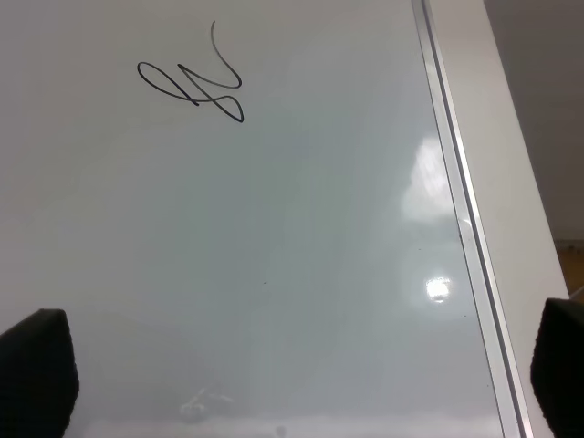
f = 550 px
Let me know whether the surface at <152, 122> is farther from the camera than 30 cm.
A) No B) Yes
B
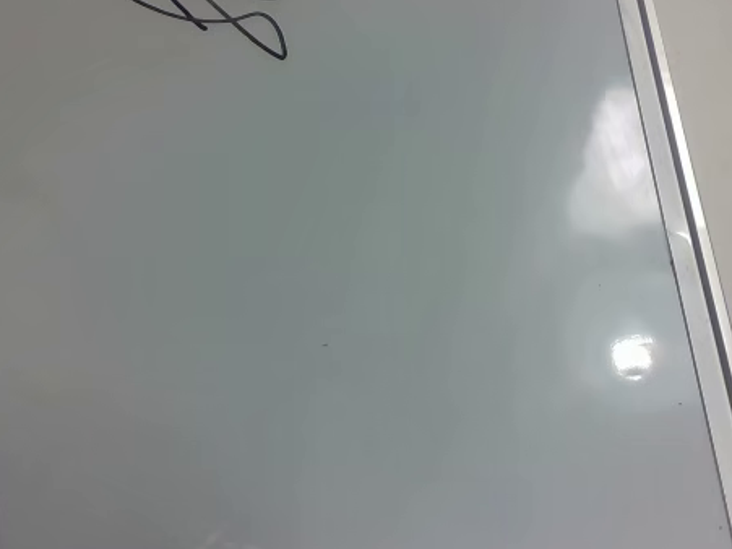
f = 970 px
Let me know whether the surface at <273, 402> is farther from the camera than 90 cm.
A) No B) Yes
A
